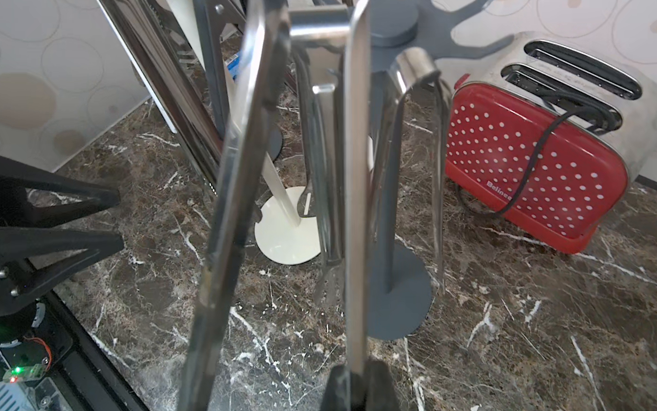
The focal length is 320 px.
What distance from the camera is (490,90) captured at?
1.303 feet

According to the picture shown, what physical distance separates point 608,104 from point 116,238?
1.722 feet

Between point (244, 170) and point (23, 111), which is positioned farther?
point (23, 111)

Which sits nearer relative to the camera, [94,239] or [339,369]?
[339,369]

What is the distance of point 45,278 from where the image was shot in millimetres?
250

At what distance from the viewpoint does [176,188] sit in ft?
2.08

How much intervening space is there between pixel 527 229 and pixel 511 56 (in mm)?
246

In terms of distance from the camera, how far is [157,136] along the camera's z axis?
2.333 ft

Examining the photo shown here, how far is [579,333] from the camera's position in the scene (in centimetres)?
41.3

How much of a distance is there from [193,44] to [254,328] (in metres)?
0.37

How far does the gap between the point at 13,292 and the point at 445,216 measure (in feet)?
1.66

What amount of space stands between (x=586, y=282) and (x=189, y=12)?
0.58 m

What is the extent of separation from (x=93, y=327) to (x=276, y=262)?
289 millimetres

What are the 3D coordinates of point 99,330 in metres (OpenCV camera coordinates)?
(-0.345, 0.176, 0.524)

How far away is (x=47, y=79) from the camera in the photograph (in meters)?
0.68

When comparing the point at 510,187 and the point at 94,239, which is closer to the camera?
the point at 94,239

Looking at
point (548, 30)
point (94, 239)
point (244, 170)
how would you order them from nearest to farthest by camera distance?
point (244, 170) → point (94, 239) → point (548, 30)

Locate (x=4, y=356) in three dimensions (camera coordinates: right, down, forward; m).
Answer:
(-0.462, 0.202, 0.509)

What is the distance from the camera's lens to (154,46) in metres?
0.24

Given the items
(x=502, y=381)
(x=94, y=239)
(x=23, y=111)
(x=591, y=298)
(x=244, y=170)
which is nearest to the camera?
(x=244, y=170)

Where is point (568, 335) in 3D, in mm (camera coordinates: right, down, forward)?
(336, 168, 415)

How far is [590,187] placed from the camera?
0.36 m

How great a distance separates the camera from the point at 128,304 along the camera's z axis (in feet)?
1.76
